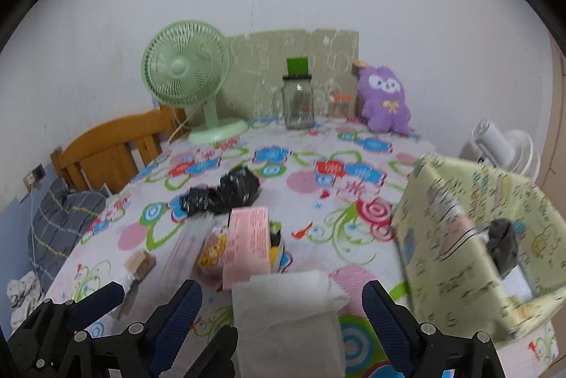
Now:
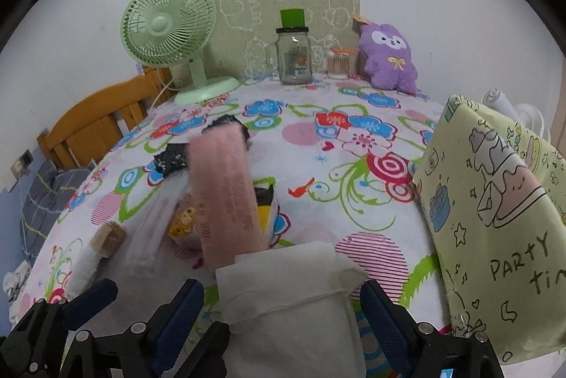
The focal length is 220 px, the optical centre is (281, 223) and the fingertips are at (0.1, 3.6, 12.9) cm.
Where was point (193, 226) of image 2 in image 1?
[219, 259]
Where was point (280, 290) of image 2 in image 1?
[284, 306]
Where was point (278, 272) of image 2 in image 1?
[283, 293]
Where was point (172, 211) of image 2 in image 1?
[200, 246]
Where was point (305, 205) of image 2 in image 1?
[304, 245]
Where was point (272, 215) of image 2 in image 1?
[279, 253]
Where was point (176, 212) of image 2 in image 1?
[203, 248]
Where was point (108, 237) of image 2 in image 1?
[142, 263]
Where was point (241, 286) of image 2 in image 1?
[252, 301]
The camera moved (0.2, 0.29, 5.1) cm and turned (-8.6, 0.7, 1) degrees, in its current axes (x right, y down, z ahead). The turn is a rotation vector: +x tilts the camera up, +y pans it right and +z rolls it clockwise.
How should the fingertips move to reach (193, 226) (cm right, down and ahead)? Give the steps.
In image 1: (219, 259)
Lens distortion: too large to triangulate
Depth ~ 14.1 cm
Right of the camera ~ -6.0 cm
Down from the camera ~ 0.2 cm
Offset = (right, down, depth) - fingertips = (-6.0, 0.2, 14.1) - (0.1, 3.6, 12.9) = (-6.1, -3.4, 1.2) cm
Between the fingers? no
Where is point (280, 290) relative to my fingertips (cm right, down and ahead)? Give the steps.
In image 1: (284, 306)
Lens distortion: too large to triangulate
Depth ~ 10.3 cm
Right of the camera ~ 0.0 cm
Down from the camera ~ 3.3 cm
Offset = (right, down, depth) - fingertips = (0.0, 3.3, 10.3) - (0.1, 3.6, 12.9) = (-0.1, -0.3, -2.6) cm
Between the fingers? maybe
